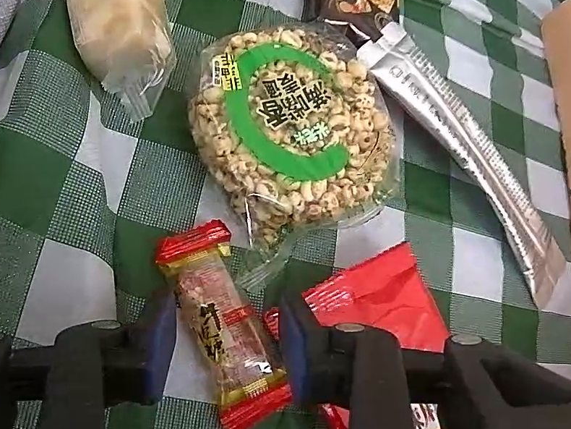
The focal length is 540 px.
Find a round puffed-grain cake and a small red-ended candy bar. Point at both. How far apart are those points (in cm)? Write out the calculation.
Round puffed-grain cake: at (290, 135), depth ≈ 19.4 cm
Small red-ended candy bar: at (222, 327), depth ≈ 17.1 cm
Gap across the image ≈ 6.8 cm
Depth gap = 19.4 - 17.1 = 2.3 cm
Distance = √(gap across the image² + depth gap²) = √(6.8² + 2.3²) = 7.2 cm
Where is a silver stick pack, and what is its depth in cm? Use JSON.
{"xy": [460, 139], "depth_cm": 23.4}
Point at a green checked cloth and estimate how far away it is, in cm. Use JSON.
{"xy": [26, 153], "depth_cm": 15.9}
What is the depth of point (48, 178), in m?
0.16
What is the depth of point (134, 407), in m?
0.16
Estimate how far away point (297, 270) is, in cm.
20.4
